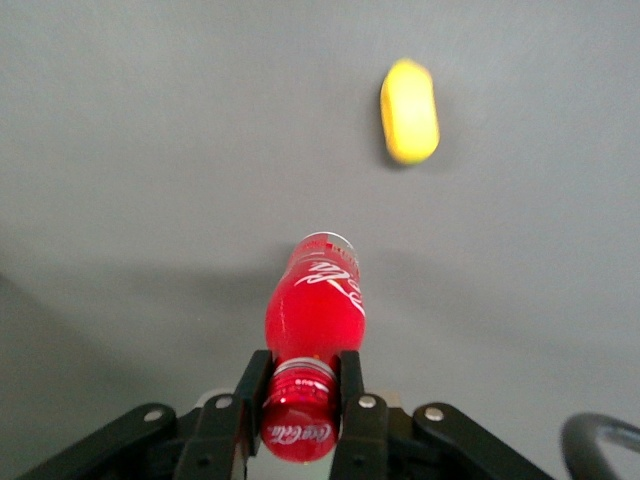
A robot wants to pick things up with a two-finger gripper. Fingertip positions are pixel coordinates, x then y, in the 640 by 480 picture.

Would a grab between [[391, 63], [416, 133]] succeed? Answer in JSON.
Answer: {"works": false, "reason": "finger_hits_object"}

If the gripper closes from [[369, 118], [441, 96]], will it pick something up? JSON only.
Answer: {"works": true}

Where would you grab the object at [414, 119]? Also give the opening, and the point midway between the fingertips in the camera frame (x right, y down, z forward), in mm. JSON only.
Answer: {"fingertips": [[372, 119], [439, 111]], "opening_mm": 62, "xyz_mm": [75, -116, 356]}

